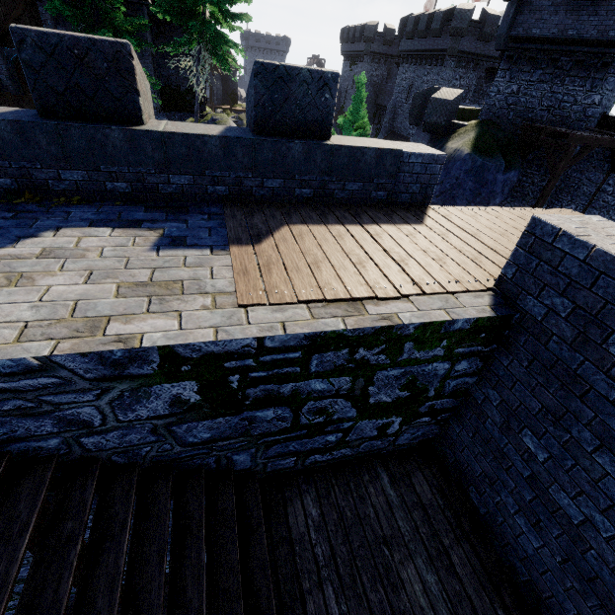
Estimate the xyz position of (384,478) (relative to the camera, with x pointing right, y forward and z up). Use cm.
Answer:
(118, 485, -263)

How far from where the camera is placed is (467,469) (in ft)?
15.4

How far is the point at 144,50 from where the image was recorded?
19564mm

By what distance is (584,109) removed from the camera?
1479 cm

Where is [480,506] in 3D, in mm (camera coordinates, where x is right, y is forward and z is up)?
(2466, 4504, -2845)

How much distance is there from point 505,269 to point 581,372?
1.36 m

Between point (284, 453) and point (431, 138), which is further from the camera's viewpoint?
point (431, 138)

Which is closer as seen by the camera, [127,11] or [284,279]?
[284,279]

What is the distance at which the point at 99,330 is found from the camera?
278cm

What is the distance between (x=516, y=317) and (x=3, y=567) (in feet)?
17.6

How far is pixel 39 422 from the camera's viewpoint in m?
2.86

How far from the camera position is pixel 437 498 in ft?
15.4

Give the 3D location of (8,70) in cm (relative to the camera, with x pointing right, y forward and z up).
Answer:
(-1749, 1848, 1386)

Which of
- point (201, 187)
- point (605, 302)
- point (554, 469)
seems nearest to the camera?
point (605, 302)

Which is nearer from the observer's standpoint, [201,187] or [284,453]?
[284,453]

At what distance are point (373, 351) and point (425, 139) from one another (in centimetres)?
2128

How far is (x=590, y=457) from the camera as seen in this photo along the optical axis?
3.10 meters

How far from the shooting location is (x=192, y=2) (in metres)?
16.8

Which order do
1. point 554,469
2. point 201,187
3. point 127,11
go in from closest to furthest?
point 554,469 → point 201,187 → point 127,11

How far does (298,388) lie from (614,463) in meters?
3.03

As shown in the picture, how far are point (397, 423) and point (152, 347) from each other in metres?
3.57

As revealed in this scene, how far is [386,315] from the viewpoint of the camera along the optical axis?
345 cm

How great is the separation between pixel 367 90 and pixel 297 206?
52.3 meters
